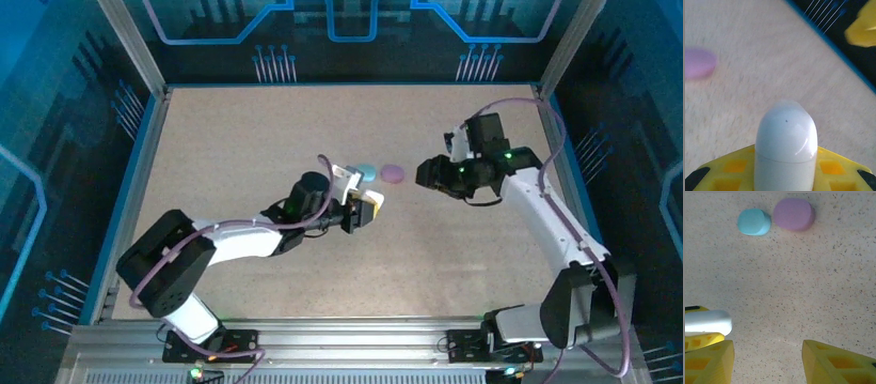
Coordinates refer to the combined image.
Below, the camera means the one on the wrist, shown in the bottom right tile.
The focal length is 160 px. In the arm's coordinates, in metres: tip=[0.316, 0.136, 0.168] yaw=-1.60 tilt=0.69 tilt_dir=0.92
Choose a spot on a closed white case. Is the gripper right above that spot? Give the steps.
Closed white case: at (705, 323)
Spot straight below the gripper: (829, 305)
Error right in the image ≈ -0.104 m
Error up in the image ≈ -0.009 m
Image right, in the arm's axes = (cos(yaw), sin(yaw)) = (cos(-1.60), sin(-1.60)) = (-0.029, -1.000)
Image up, in the arm's axes = (-sin(yaw), cos(yaw)) = (1.000, -0.029)
Move = error right × image right + error up × image up = -0.104 × (-0.029, -1.000) + (-0.009) × (1.000, -0.029) = (-0.006, 0.104) m
Target = tip + move = (0.316, 0.136) + (-0.006, 0.104) = (0.310, 0.240) m
Distance to move = √((-0.006)² + 0.104²) = 0.104 m
Lined up (within 0.02 m)? 0.104 ≥ 0.02, so no
